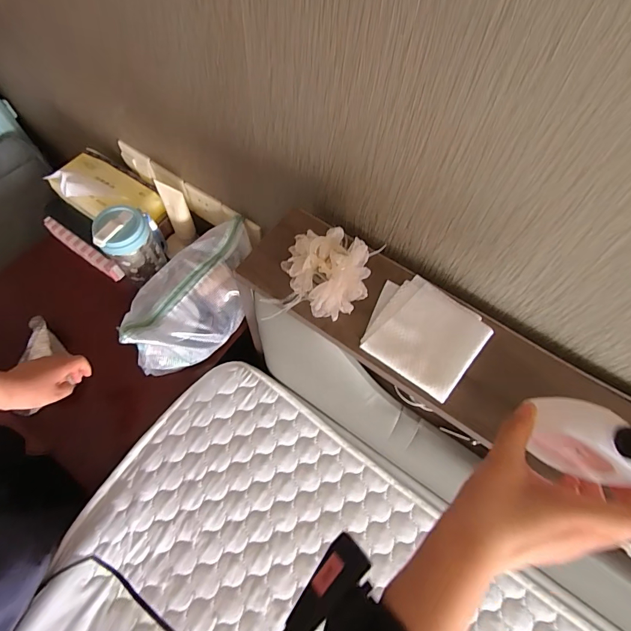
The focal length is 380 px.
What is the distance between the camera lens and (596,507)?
0.258 metres

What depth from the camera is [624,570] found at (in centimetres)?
43.6

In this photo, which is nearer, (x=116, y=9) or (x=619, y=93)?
(x=619, y=93)

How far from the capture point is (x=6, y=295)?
0.705 m

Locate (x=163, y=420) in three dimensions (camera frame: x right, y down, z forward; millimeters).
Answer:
(-242, 164, 610)

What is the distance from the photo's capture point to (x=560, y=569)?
56.2 centimetres

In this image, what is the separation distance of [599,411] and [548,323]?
0.153 metres

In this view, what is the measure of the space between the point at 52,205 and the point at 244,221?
0.420 metres

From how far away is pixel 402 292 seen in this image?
0.428 m

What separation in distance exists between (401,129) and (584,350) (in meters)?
0.298

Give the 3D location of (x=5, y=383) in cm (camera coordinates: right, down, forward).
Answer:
(-36.3, 7.8, 43.8)

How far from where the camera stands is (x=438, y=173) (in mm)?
339

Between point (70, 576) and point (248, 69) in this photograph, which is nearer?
point (248, 69)

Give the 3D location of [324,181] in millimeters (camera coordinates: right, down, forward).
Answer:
(10, -162, 446)

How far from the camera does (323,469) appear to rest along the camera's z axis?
593 millimetres

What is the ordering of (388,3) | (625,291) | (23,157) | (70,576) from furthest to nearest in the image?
(23,157) → (70,576) → (625,291) → (388,3)

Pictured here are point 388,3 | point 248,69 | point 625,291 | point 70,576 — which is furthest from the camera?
point 70,576

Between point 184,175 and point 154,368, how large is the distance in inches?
13.32

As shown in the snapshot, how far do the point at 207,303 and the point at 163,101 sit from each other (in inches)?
12.17

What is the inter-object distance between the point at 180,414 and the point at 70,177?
0.460 m

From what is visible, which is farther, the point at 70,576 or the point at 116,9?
the point at 70,576

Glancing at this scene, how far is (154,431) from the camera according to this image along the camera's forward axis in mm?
601

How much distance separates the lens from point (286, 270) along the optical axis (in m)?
0.416
